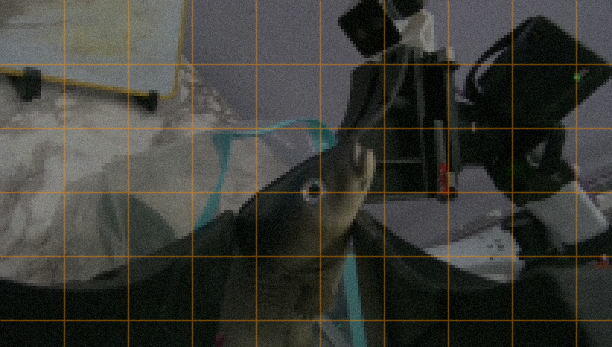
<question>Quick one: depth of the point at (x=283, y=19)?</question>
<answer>Roughly 62.2 centimetres.</answer>
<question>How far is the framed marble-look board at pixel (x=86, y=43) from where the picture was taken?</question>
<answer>Maybe 38.1 centimetres.</answer>
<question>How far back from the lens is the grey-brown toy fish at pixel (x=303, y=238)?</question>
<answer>About 12.3 centimetres.</answer>
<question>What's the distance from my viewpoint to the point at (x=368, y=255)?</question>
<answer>It's 10.8 centimetres away.</answer>
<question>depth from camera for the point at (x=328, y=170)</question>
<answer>Close to 12.4 centimetres.</answer>
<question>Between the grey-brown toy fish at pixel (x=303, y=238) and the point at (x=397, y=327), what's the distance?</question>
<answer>About 5.4 centimetres apart.</answer>
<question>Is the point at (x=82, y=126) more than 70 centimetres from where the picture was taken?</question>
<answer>Nope.</answer>
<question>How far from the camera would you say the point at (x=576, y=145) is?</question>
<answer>Roughly 65.9 centimetres.</answer>
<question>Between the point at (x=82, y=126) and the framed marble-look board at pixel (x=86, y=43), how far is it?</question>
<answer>I get 10.1 centimetres.</answer>
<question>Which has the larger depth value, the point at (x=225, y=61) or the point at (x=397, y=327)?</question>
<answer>The farther one is the point at (x=225, y=61).</answer>
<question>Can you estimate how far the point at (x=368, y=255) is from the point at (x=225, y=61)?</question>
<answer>Roughly 67.1 centimetres in a straight line.</answer>
